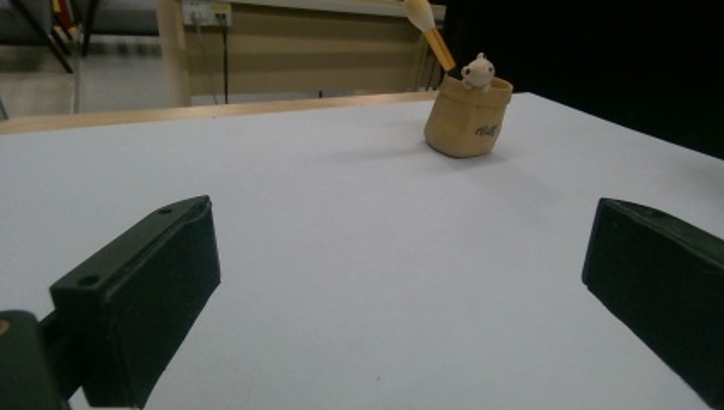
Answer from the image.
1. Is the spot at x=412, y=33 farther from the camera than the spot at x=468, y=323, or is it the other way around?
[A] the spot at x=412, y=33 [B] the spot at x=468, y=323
A
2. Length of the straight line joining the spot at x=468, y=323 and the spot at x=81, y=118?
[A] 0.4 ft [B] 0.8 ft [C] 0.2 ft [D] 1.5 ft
D
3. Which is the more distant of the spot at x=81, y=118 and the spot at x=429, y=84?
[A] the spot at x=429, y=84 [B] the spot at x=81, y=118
A
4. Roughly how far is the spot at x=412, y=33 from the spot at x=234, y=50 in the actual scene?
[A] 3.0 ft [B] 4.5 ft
A
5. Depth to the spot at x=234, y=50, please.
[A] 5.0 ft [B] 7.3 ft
A
